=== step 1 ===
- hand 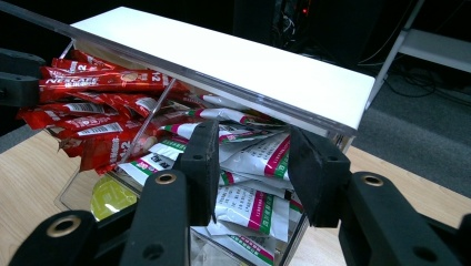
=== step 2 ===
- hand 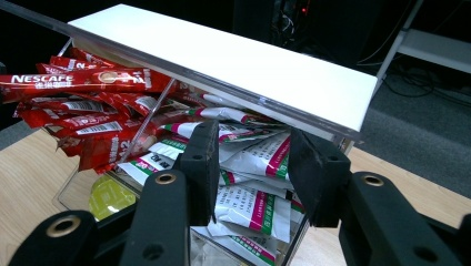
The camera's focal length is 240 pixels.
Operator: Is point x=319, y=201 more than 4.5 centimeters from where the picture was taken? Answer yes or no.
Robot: yes
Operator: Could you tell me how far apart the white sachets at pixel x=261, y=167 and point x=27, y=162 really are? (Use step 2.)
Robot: 47.0 centimeters
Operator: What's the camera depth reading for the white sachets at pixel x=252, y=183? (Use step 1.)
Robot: 17.6 centimeters
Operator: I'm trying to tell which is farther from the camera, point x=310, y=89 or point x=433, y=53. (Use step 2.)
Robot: point x=433, y=53
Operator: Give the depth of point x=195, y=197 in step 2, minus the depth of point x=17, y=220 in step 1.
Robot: -28.2 centimeters
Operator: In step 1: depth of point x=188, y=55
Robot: 19.1 centimeters
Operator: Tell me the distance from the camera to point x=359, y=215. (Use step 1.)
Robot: 6.3 centimeters
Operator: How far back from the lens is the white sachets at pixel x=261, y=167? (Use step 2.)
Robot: 15.8 centimeters
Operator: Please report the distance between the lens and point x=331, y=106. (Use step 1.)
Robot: 14.8 centimeters
